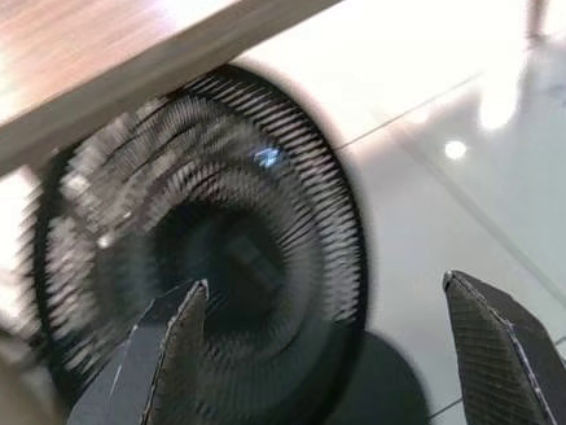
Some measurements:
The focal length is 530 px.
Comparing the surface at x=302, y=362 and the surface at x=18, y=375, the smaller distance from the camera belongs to the surface at x=18, y=375.
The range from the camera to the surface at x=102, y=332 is 0.33 m.
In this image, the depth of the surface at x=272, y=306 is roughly 0.42 m.
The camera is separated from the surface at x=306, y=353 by 0.43 m.
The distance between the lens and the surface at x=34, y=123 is 0.18 m.
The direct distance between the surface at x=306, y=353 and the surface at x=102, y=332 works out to 0.17 m.
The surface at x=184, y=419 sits 0.09 m from the camera.
